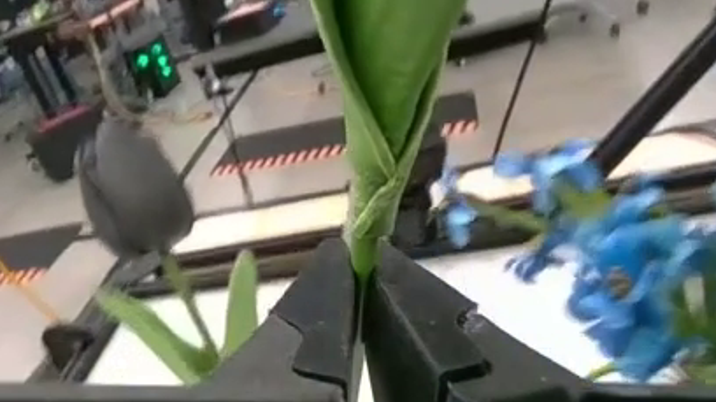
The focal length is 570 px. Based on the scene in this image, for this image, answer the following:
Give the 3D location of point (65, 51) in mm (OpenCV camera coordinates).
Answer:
(-2344, -1195, 4296)

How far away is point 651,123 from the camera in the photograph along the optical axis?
0.543 metres

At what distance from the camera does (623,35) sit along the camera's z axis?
136.86 inches

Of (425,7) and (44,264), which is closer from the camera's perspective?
(425,7)

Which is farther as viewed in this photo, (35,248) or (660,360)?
(35,248)

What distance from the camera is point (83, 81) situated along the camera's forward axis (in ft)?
14.582

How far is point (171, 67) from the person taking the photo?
5.066m

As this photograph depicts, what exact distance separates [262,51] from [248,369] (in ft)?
3.883

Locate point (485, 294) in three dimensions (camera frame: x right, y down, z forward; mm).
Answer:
(121, 89, 567)

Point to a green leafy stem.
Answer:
(355,190)

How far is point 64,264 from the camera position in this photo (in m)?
2.781

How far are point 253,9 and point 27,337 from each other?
188.3cm

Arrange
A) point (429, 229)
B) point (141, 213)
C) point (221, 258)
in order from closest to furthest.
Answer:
point (141, 213) → point (429, 229) → point (221, 258)

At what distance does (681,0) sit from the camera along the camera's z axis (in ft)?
12.088

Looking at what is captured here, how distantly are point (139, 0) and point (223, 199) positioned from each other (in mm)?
3072

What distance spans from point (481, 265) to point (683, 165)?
248mm

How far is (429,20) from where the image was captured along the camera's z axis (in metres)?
0.079

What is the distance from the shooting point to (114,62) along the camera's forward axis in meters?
4.770
